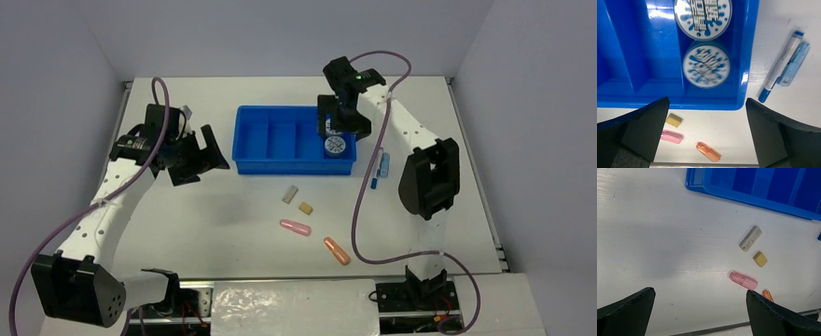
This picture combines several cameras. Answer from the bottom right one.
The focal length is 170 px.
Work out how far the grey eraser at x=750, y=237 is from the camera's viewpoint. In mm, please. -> 351 mm
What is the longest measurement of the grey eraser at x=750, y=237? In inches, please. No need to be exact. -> 2 in
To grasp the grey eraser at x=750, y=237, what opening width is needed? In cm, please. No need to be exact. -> 2 cm
